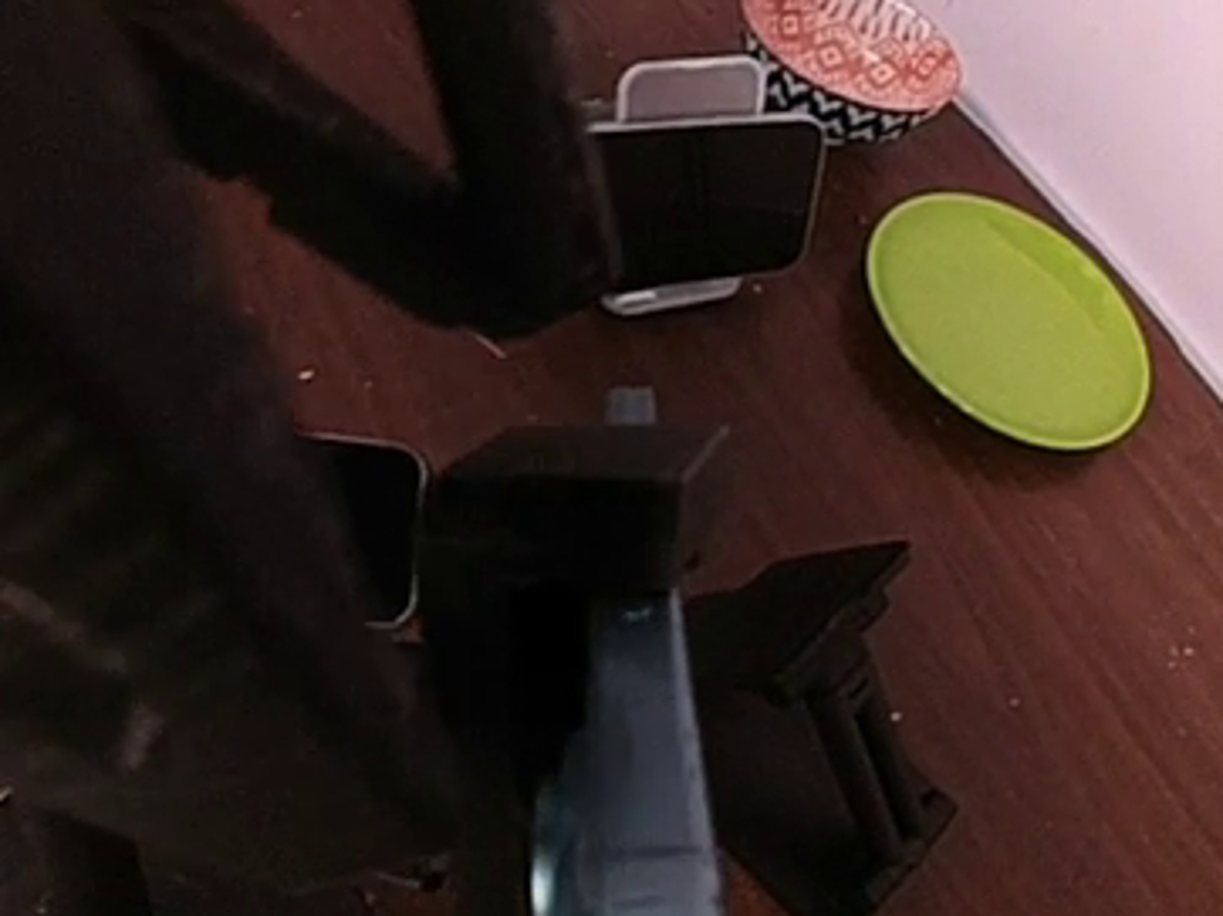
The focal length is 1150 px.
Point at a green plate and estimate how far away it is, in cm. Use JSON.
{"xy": [1001, 312], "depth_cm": 52.5}
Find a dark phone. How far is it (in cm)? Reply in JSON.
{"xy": [714, 194], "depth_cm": 44.7}
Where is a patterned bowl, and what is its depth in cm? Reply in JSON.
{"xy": [849, 52], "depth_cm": 58.6}
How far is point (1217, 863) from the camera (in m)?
0.40
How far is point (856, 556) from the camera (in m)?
0.34
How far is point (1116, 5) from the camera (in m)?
0.54
